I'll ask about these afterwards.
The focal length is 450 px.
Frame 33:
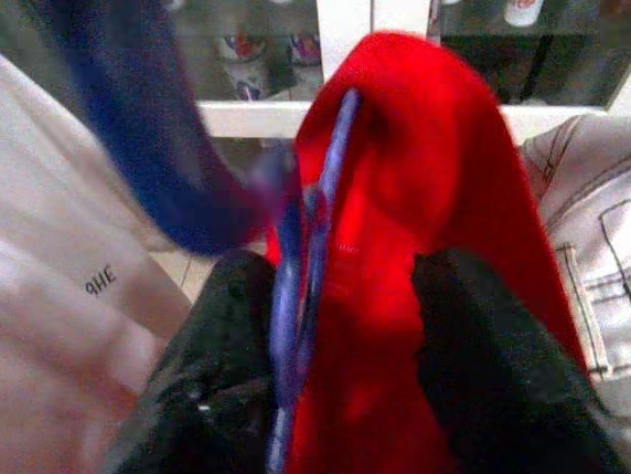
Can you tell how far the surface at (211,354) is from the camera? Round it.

6cm.

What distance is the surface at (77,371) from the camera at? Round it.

26cm.

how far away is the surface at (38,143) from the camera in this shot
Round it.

31cm.

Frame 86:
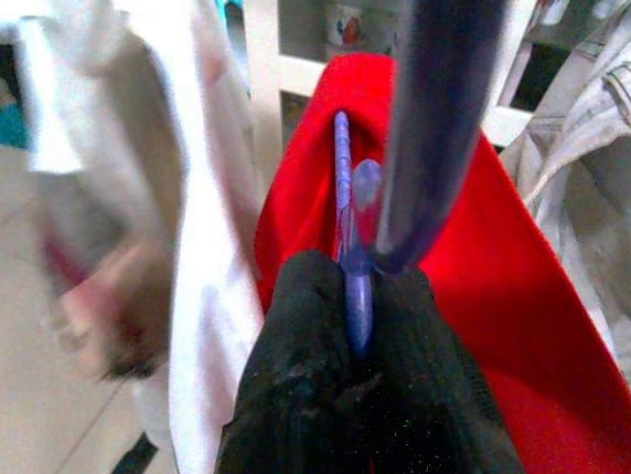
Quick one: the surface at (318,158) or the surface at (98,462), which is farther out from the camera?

The surface at (98,462).

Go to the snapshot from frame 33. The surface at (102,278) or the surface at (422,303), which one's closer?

The surface at (422,303).

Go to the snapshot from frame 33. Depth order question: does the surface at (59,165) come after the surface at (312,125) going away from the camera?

Yes.

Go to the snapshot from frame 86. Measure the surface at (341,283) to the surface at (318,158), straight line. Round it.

7cm.

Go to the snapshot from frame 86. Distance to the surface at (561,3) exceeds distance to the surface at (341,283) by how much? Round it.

57cm.

